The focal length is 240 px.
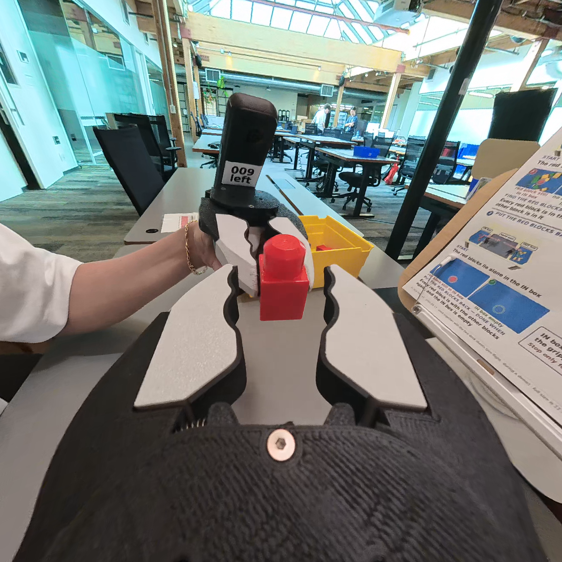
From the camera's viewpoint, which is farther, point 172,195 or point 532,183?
point 172,195

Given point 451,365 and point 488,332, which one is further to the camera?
point 451,365

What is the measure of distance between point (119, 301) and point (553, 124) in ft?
24.89

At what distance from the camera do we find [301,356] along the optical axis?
0.38 m

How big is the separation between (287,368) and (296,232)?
0.23m

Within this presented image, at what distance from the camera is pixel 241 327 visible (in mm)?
424

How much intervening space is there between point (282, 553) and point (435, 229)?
2.80 meters

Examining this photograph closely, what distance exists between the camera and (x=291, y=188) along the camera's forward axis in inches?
53.39

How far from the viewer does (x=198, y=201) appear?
100.9cm

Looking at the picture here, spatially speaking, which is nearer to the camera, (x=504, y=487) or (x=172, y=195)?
(x=504, y=487)

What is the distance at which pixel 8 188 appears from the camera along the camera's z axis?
293.8 centimetres

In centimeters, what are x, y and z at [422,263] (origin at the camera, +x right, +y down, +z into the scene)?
(22.2, -2.8, 36.9)

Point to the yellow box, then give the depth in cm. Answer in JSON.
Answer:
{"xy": [340, 252], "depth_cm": 49.5}

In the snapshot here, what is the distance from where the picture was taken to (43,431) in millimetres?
266

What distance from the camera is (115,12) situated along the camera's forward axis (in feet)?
15.41

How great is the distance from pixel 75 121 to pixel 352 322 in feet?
20.15

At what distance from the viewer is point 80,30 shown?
12.966ft

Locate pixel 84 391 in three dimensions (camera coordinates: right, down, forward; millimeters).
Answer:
(-255, 144, 306)
